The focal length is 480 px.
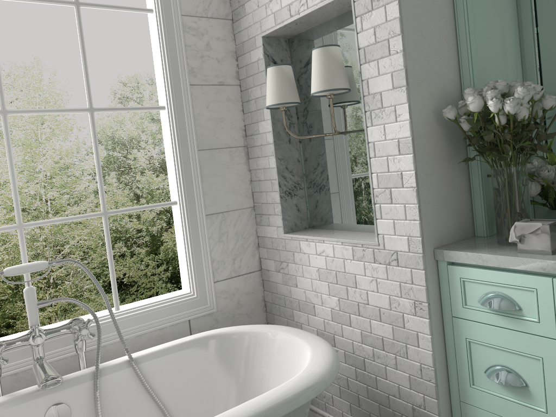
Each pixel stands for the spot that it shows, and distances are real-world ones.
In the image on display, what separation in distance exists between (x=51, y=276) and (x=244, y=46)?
18.2 feet

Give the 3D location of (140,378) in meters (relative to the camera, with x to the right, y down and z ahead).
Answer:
(-0.62, 0.85, 2.16)

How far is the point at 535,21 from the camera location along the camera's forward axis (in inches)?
87.2

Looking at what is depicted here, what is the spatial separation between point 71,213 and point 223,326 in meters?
5.14

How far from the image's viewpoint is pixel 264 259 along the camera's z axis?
2.88 meters

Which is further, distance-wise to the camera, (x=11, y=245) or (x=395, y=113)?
(x=11, y=245)

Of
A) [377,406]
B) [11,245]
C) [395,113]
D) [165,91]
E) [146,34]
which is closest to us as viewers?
[395,113]

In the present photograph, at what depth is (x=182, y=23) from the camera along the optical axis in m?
2.65

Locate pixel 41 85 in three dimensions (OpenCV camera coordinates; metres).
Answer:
(-3.39, -1.47, 6.89)

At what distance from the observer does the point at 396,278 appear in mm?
2049

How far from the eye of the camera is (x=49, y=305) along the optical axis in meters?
6.89

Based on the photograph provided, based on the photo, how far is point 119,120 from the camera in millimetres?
7528

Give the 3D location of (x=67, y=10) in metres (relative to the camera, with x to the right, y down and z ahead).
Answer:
(-3.12, -2.64, 7.11)

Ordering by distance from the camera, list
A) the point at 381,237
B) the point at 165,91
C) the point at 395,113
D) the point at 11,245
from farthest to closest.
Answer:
1. the point at 11,245
2. the point at 165,91
3. the point at 381,237
4. the point at 395,113

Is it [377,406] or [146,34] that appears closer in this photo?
[377,406]

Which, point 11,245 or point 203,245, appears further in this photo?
point 11,245

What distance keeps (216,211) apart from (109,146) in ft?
17.2

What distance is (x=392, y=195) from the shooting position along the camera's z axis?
2.01 m

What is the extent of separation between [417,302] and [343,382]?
28.3 inches

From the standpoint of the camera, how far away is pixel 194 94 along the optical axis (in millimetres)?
2681

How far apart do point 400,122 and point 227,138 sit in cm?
117

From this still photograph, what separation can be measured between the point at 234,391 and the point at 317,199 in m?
1.08

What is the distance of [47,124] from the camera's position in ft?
22.7
